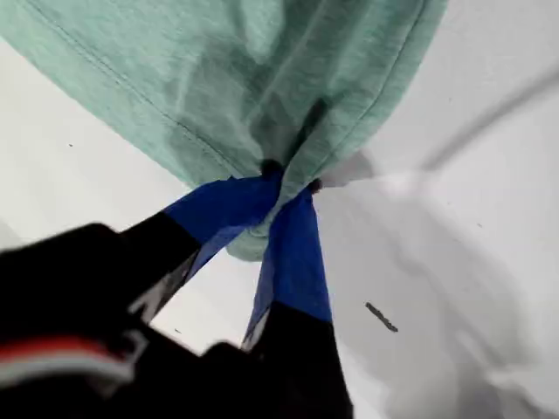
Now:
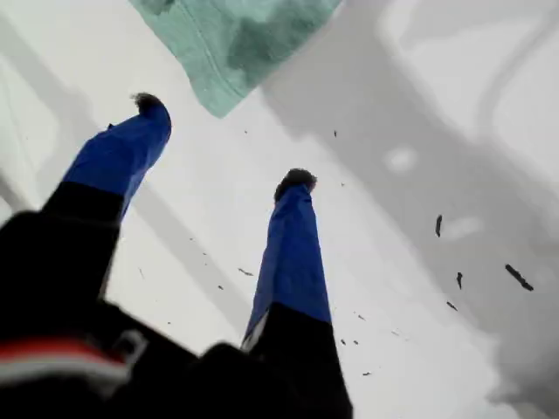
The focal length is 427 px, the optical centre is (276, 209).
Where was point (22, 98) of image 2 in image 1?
out of view
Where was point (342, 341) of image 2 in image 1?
hidden
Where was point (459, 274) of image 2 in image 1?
hidden
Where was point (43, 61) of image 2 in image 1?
out of view
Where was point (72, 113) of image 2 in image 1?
out of view
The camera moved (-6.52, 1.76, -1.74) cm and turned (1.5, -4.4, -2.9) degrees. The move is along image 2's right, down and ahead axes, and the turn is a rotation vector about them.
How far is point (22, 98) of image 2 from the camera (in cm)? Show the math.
Match in image 1: out of view, so can't triangulate
Estimated depth ~ 32.0 cm
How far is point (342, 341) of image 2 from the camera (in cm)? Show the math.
Match in image 1: hidden, so can't triangulate
Estimated depth ~ 27.4 cm
